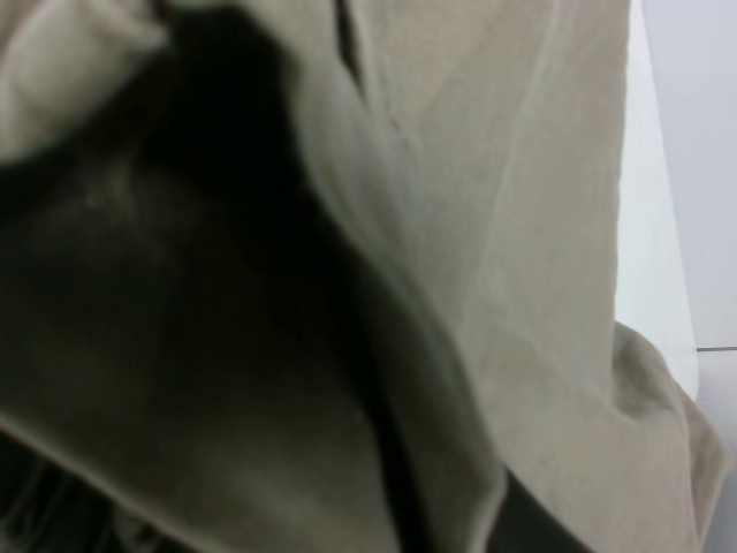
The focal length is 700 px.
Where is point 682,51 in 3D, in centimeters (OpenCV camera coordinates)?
(24.0, -17.0, 54.1)

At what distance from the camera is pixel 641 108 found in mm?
517

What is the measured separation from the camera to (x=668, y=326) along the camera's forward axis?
53.7 cm

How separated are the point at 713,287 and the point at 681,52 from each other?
19.8 cm

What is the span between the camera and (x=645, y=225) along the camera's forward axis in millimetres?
501

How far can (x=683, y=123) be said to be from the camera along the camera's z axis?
22.00 inches

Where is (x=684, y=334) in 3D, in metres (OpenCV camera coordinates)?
(0.262, 0.051, 0.586)

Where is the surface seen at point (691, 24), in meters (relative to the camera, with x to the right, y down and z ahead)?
(0.244, -0.187, 0.533)

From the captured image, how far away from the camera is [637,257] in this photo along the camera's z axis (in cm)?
47.7

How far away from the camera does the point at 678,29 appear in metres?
0.54

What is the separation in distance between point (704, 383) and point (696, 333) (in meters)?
0.05

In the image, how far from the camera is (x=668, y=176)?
574 mm

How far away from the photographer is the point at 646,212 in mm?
507

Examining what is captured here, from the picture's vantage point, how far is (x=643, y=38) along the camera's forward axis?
0.54 metres
